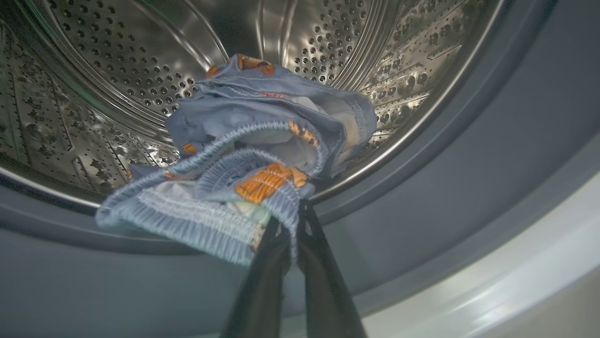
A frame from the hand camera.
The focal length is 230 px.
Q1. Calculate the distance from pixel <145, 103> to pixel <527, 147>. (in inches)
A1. 17.4 in

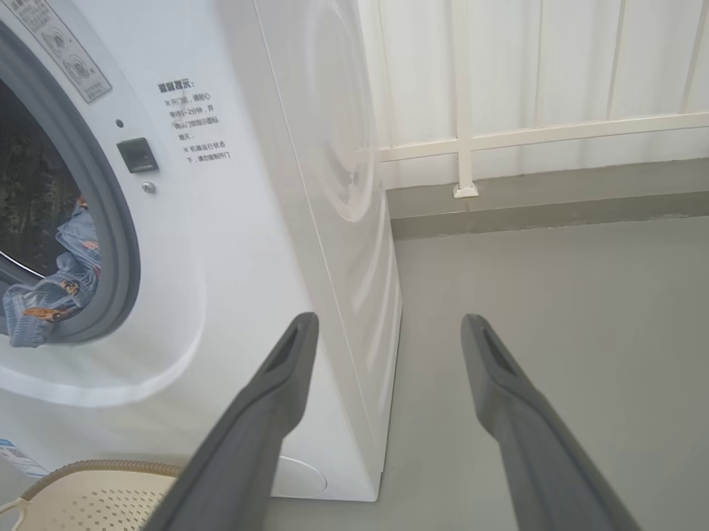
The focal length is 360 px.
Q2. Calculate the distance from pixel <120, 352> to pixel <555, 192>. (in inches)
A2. 41.7 in

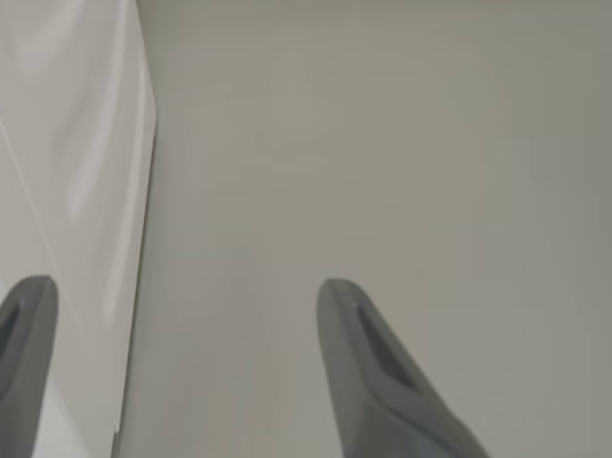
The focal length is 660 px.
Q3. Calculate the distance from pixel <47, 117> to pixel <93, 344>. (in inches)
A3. 5.4 in

